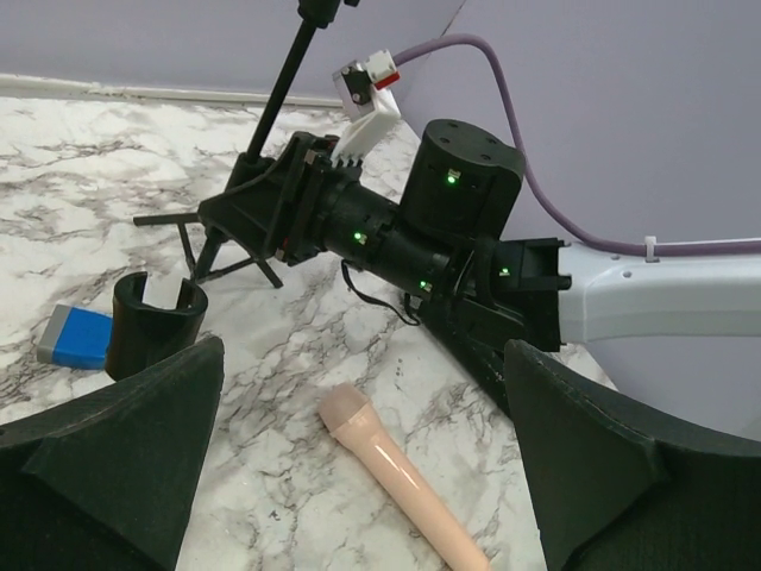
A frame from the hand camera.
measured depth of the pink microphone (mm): 420
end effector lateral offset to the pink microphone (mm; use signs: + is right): -26
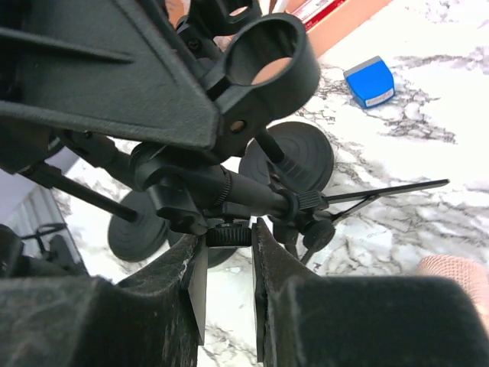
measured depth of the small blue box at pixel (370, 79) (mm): 323
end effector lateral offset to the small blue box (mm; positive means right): 142
